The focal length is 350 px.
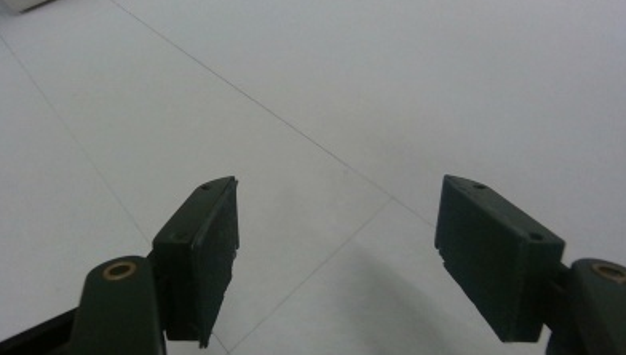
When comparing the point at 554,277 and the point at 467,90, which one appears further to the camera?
the point at 467,90

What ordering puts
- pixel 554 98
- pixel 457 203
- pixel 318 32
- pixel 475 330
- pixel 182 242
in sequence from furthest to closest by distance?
1. pixel 318 32
2. pixel 554 98
3. pixel 475 330
4. pixel 457 203
5. pixel 182 242

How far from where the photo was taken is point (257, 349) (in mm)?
124

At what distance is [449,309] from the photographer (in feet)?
0.415

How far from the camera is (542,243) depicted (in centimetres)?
6.7

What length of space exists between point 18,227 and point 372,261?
0.174 m

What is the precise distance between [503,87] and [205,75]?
18.2 cm

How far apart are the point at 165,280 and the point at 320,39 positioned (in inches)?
8.39

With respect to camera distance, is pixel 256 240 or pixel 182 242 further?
pixel 256 240

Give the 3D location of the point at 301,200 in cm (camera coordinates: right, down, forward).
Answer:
(-0.6, 1.1, 16.3)

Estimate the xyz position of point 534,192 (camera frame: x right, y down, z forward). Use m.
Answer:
(0.096, 0.007, 0.152)

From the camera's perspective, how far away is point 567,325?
63 millimetres

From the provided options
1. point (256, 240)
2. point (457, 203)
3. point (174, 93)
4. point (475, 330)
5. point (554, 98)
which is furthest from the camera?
point (174, 93)

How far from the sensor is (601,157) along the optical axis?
16.0cm

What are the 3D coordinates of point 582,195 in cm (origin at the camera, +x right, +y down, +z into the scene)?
(11.4, 0.8, 14.9)

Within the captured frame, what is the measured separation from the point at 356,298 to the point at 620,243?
0.104m

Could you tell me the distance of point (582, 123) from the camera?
173mm

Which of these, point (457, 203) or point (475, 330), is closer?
point (457, 203)

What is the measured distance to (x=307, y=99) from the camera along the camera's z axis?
205 mm

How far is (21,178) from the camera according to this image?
0.189m

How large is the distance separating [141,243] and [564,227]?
0.595 ft

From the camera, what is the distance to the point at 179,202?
0.169 meters

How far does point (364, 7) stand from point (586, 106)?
159 mm
